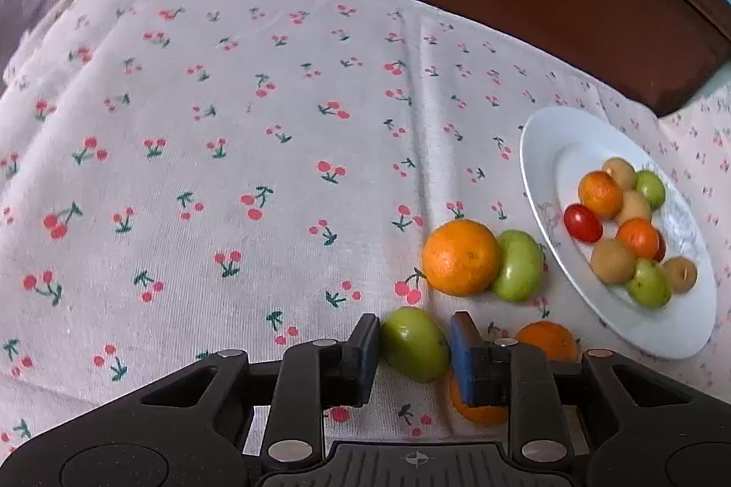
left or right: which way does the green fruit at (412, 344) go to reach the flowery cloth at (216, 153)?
left
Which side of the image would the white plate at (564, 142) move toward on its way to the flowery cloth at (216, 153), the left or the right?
left
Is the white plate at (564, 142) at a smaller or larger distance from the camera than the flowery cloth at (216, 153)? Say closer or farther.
farther
